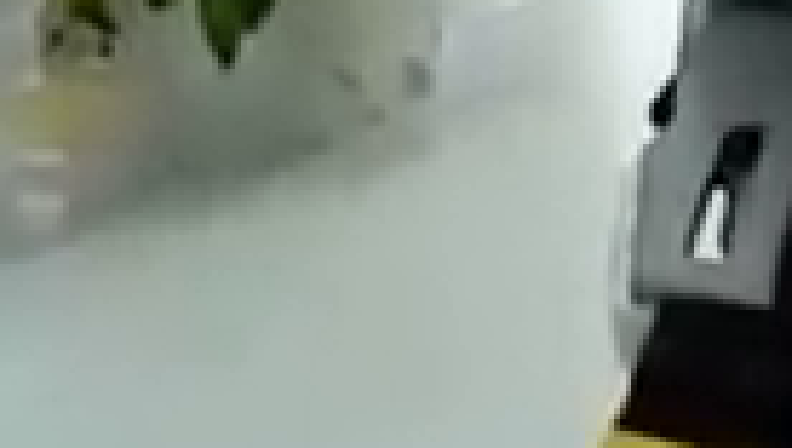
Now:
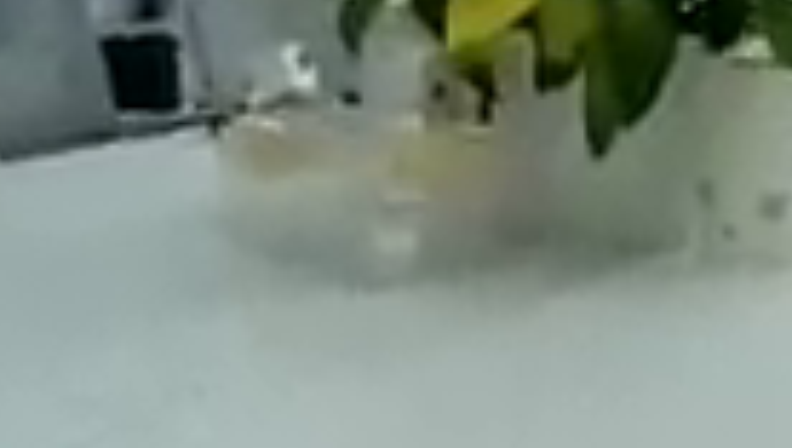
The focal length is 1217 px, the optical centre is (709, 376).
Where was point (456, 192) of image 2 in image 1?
[94, 141]
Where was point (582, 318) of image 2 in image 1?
[242, 236]
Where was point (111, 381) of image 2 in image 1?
out of view
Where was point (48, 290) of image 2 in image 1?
out of view
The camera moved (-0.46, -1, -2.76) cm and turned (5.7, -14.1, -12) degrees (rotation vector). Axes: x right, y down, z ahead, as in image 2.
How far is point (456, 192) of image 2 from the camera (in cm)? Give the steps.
Same point in image 1: (94, 141)
Lens distortion: too large to triangulate
Estimated depth ~ 66.0 cm
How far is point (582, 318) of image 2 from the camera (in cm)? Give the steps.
Same point in image 1: (242, 236)
Lens distortion: too large to triangulate
Estimated depth ~ 57.8 cm
